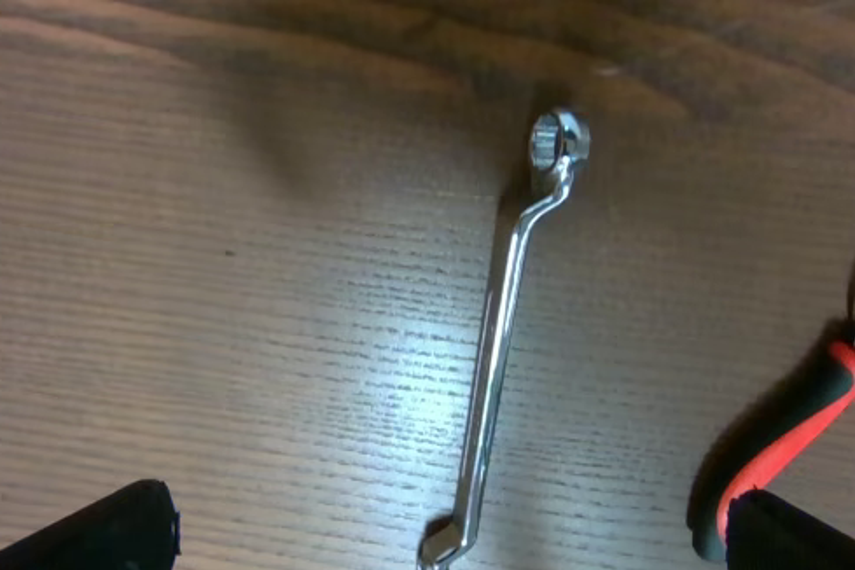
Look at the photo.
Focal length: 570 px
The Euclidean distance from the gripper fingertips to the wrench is 4.0 inches.
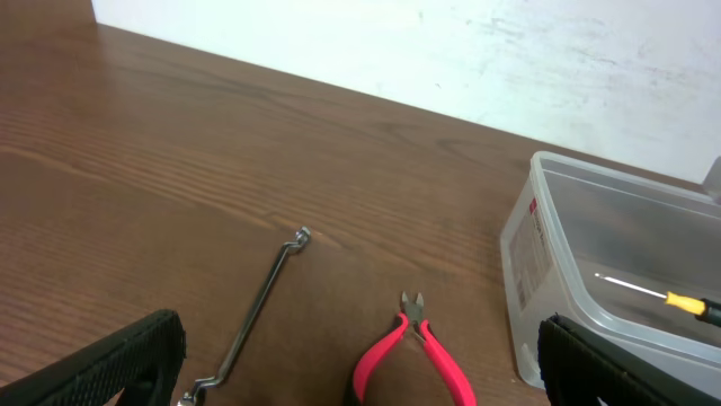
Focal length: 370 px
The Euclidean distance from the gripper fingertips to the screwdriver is 12.9 inches.
